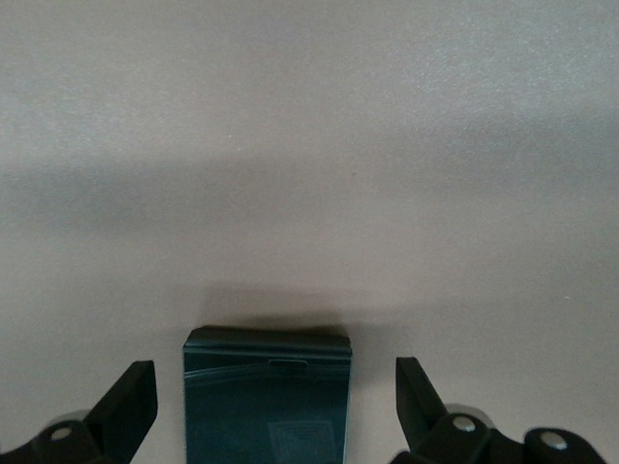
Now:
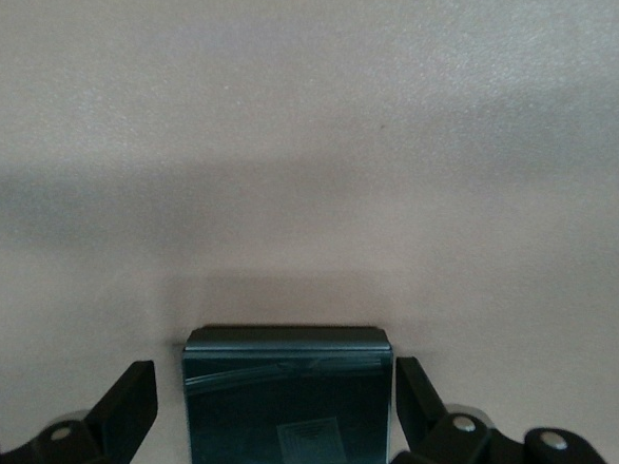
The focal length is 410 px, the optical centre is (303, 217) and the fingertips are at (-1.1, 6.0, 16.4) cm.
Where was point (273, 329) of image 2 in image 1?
[265, 332]
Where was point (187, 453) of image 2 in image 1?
[183, 447]
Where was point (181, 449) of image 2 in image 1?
[178, 442]
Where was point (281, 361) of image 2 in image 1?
[274, 360]
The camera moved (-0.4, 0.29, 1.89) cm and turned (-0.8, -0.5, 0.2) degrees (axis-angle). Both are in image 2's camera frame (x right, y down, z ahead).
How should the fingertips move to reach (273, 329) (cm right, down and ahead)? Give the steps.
Match in image 1: (265, 332)
Lens distortion: small
Corrected for the turn = (265, 332) rotated by (0.8, 0.5, -0.2) degrees = (269, 326)
Disparity in x = 269 − 273 = -4 px, too small to triangulate
Estimated depth ≈ 14.7 cm
Right of the camera = (x − centre x) × depth / focal length = (273 − 303) × 14.7 / 410 = -1.1 cm
Down from the camera = (y − centre y) × depth / focal length = (329 − 217) × 14.7 / 410 = 4.0 cm
From the fingertips = (right, down, depth) − fingertips = (-1.1, 4.0, 14.7) − (-1.1, 6.0, 16.4) = (0.0, -2.0, -1.7) cm
Between the fingers? no
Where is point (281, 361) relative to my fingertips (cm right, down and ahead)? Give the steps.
Match in image 1: (274, 360)
Lens distortion: small
Corrected for the turn = (274, 360) rotated by (0.8, 0.5, -0.2) degrees = (278, 354)
Disparity in y = 354 − 361 = -7 px, too small to triangulate
Estimated depth ≈ 13.4 cm
Right of the camera = (x − centre x) × depth / focal length = (281 − 303) × 13.4 / 410 = -0.7 cm
Down from the camera = (y − centre y) × depth / focal length = (361 − 217) × 13.4 / 410 = 4.7 cm
From the fingertips = (right, down, depth) − fingertips = (-0.7, 4.7, 13.4) − (-1.1, 6.0, 16.4) = (0.4, -1.3, -3.0) cm
Between the fingers? maybe
